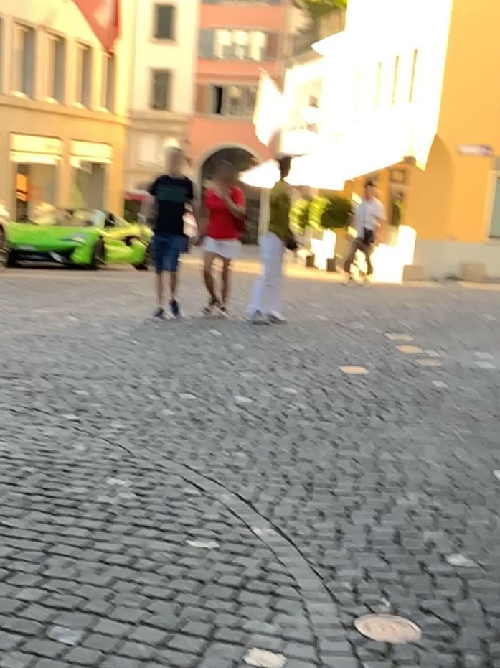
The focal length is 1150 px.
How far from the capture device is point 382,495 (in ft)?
15.4

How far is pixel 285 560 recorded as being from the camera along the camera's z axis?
3.85m

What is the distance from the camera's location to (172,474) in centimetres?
486

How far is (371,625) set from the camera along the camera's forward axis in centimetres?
326

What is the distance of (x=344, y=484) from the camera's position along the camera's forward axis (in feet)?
15.9

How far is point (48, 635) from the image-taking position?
3028 mm
